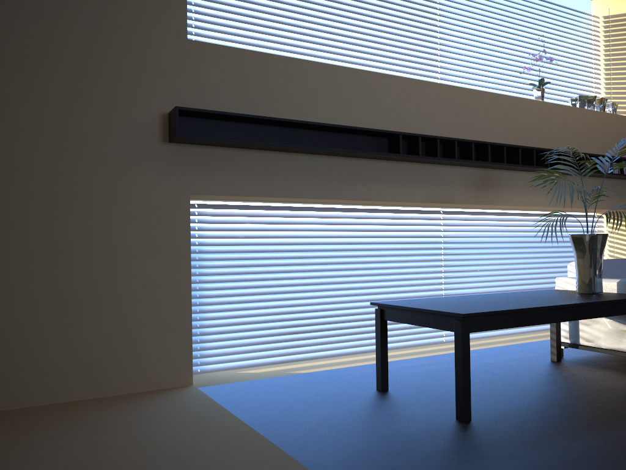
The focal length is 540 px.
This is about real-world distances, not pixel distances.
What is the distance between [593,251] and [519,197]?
167 centimetres

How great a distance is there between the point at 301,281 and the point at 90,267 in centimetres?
184

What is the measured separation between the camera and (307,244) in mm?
4824

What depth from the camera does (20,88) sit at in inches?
136

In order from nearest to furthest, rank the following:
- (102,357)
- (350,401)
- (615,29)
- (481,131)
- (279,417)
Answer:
(279,417), (350,401), (102,357), (481,131), (615,29)

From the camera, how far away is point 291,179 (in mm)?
4374

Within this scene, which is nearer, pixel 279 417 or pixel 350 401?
pixel 279 417

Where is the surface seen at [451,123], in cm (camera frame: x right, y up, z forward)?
(133, 121, 520)

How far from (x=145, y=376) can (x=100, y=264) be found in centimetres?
84

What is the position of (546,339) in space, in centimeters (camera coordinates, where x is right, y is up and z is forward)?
(246, -94, 569)

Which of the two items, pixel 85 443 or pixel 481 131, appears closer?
pixel 85 443

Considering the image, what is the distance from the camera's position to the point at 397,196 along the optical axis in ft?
16.0

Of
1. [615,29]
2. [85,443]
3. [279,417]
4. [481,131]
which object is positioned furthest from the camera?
[615,29]

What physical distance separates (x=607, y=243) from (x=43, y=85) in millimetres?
6505

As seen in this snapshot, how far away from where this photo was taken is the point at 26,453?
2.64m

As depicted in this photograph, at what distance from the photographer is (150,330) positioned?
3.83 m

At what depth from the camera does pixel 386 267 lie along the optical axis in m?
5.23

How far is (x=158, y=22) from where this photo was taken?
12.7 ft

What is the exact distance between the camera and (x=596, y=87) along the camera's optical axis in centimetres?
685

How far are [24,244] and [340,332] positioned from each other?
2720 mm

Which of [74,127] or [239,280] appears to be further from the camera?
[239,280]

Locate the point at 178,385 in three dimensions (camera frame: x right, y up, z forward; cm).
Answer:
(-97, -99, 392)

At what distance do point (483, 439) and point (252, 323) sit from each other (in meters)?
2.31
